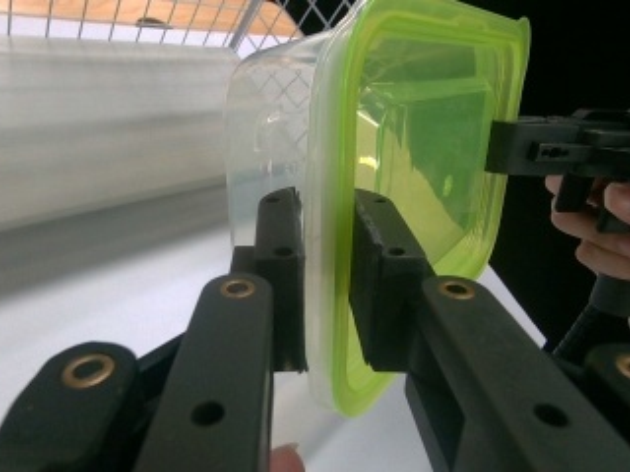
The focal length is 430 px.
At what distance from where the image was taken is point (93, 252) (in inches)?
10.77

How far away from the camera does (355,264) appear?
3.83 inches

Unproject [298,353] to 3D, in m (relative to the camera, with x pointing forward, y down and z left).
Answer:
(0.085, 0.023, 0.003)

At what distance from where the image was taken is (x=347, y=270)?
0.101 metres

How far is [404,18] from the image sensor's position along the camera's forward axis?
0.117 meters

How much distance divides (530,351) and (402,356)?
0.029m

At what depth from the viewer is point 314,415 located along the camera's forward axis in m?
0.307

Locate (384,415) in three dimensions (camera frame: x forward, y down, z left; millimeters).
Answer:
(343, 144, -55)

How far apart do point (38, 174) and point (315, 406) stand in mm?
247

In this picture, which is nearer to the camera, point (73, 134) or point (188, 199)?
point (73, 134)

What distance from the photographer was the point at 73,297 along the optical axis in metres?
0.252

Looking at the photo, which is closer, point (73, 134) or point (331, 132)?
point (331, 132)

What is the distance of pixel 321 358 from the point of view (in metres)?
0.108

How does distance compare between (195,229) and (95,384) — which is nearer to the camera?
(95,384)

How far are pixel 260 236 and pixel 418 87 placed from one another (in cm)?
12.2

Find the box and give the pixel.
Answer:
(270, 126)

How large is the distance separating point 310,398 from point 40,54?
329 mm

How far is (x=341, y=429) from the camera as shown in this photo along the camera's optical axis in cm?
31.3
